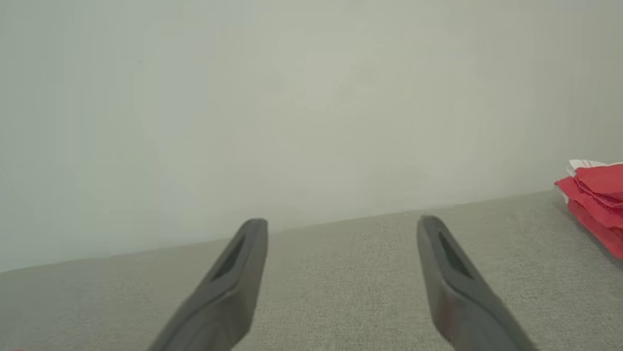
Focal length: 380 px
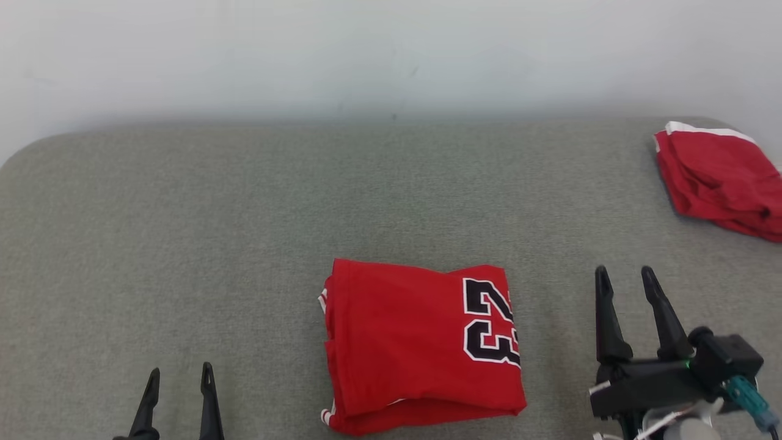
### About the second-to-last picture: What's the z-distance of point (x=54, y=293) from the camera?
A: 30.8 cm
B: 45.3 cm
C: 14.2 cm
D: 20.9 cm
B

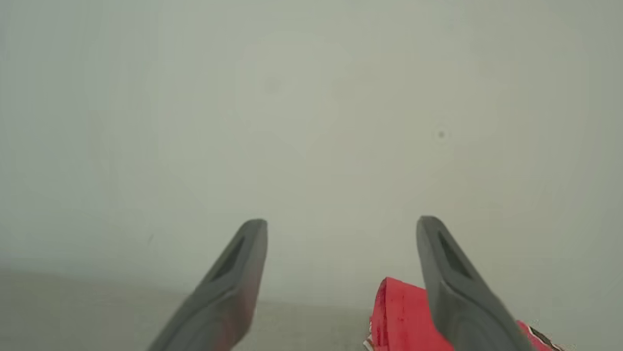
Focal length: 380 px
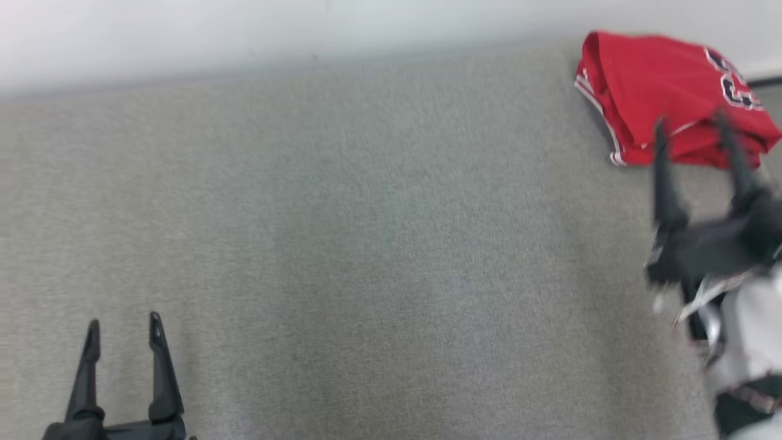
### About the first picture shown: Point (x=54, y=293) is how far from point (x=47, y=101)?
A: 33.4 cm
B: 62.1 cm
A

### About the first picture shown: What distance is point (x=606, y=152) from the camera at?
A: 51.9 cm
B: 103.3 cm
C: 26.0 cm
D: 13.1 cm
A

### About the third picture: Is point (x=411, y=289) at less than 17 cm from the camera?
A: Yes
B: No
B

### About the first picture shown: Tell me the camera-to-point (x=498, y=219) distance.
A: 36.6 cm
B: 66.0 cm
A

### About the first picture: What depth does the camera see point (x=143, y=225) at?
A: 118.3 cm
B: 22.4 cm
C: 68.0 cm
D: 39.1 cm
C

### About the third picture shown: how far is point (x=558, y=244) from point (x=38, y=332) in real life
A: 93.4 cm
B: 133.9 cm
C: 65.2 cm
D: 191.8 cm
C

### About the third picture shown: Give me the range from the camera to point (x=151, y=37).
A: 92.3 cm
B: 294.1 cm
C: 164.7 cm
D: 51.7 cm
D

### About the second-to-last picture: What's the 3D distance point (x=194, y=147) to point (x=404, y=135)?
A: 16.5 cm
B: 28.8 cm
B

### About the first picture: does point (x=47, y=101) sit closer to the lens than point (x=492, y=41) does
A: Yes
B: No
B

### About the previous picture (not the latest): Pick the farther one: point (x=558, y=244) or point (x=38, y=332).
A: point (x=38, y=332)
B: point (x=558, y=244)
B

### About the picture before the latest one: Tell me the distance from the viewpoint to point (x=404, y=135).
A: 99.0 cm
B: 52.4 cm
B

